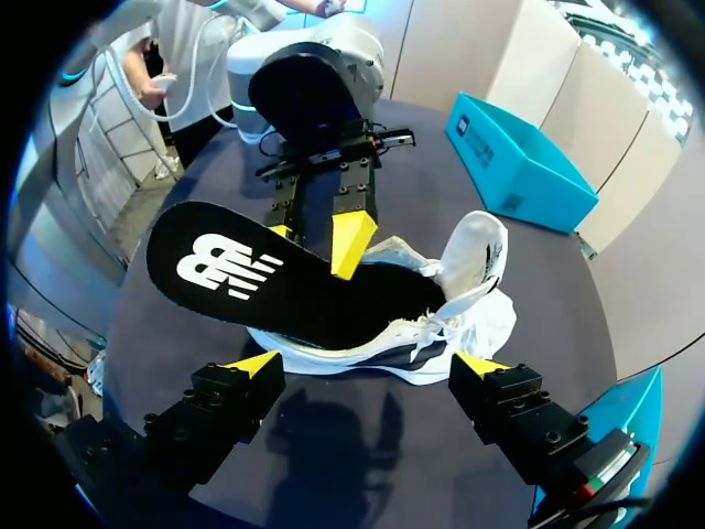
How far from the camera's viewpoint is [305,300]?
0.438 ft

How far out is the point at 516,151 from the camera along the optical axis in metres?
0.300

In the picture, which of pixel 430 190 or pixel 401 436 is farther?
pixel 430 190

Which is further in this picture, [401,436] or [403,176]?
[403,176]

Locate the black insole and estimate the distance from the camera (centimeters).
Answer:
(255, 277), 10.4 centimeters

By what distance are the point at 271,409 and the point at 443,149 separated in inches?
24.38

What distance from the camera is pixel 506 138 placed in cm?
31.9

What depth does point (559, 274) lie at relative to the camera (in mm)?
351

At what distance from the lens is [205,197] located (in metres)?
0.324

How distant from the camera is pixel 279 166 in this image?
17.0cm

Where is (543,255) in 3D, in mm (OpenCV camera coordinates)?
(355, -32, 370)

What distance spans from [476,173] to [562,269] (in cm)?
28.0

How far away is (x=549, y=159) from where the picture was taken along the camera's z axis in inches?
18.41

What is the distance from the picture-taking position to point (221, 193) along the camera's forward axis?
33.3cm

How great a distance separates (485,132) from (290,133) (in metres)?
0.428

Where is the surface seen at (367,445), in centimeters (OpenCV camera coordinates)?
(0.0, 17.8, 18.8)

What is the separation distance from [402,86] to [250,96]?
185.4 cm

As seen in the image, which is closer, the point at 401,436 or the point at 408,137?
the point at 408,137
